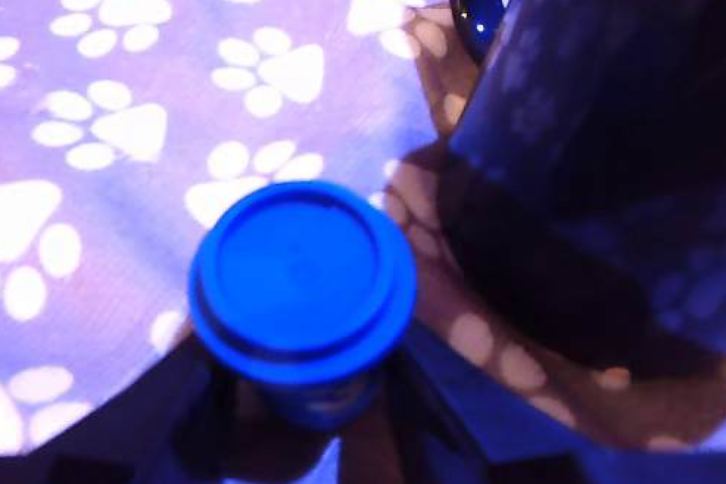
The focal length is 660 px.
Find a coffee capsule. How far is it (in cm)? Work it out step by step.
Position in the image: (302, 280)
Endpoints: (238, 373), (382, 213)
Apparent span = √((382 - 238)² + (373 - 213)²) = 215 px
Physical span ≈ 3.1 cm
Depth = focal length · physical span / apparent span = 660 · 3.1 / 215 = 9.5 cm
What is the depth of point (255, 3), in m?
0.199
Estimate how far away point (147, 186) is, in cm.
15.9
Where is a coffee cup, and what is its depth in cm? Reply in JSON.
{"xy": [629, 114], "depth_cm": 9.8}
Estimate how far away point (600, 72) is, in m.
0.100
